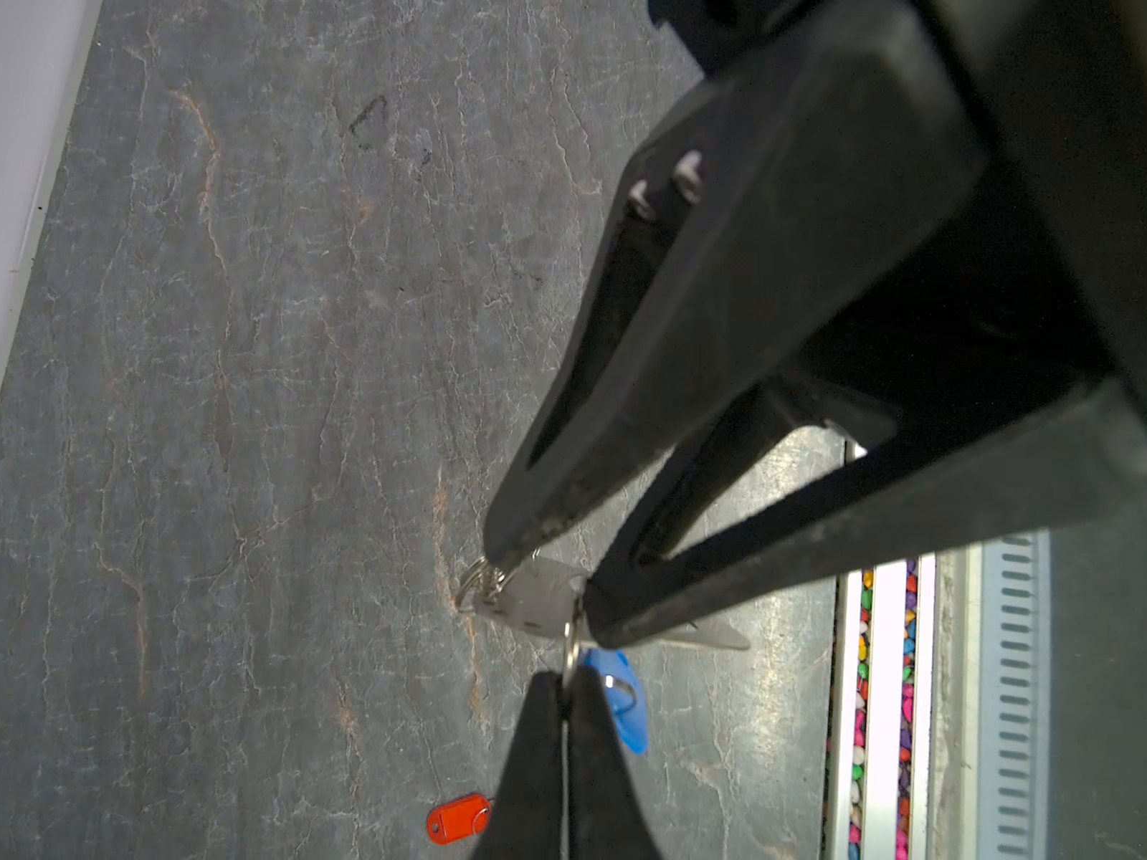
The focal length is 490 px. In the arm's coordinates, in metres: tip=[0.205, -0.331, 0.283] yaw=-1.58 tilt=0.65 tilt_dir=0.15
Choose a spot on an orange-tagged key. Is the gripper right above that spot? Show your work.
Orange-tagged key: pixel (458, 819)
Where the gripper would land: (592, 564)
Gap right in the image ≈ -0.097 m
Gap up in the image ≈ -0.165 m
Image right, in the arm's axes = (cos(yaw), sin(yaw)) = (cos(-1.58), sin(-1.58)) = (-0.009, -1.000)
Image up, in the arm's axes = (-sin(yaw), cos(yaw)) = (1.000, -0.009)
Move = gap right × image right + gap up × image up = -0.097 × (-0.009, -1.000) + (-0.165) × (1.000, -0.009) = (-0.164, 0.098) m
New position = tip + move = (0.205, -0.331) + (-0.164, 0.098) = (0.041, -0.233) m
Distance to move = √((-0.164)² + 0.098²) = 0.191 m
Lined up (within 0.02 m)? 0.191 ≥ 0.02, so no
